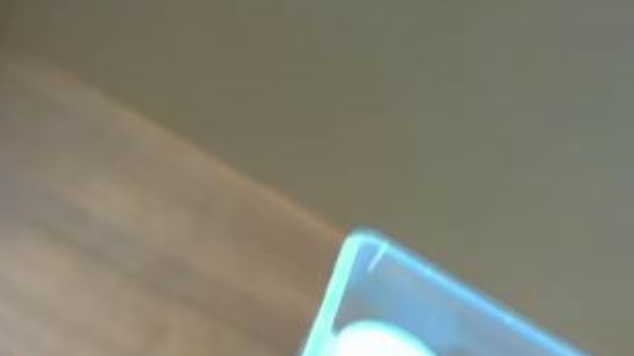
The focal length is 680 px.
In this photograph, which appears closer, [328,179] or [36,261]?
[36,261]

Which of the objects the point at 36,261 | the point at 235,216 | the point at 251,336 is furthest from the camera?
the point at 235,216

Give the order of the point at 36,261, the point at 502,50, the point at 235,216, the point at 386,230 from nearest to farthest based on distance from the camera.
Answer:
the point at 36,261 → the point at 502,50 → the point at 235,216 → the point at 386,230

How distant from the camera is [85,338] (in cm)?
51.9

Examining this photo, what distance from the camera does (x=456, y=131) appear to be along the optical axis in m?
0.728

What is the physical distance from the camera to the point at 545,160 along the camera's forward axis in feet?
2.352

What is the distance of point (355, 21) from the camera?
0.704 metres

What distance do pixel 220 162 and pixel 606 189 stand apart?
43.9cm

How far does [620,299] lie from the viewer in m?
0.763

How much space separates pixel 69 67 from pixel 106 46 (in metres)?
0.058

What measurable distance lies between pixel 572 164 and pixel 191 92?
0.434 m

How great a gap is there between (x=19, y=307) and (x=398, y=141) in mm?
414

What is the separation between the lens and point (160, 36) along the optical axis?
76.2 cm

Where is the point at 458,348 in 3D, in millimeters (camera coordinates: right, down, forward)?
(122, 146, 574)

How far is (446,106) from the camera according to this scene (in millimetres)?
719

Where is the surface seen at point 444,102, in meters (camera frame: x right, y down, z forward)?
(0.138, -0.081, 0.717)

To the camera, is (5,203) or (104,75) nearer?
(5,203)

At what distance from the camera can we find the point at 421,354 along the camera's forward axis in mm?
568

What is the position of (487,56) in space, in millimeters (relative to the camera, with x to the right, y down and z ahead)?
(177, -126, 686)

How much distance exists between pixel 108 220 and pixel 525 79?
0.436m

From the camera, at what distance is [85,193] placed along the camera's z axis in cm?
65.5

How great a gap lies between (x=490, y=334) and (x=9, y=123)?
0.504 meters
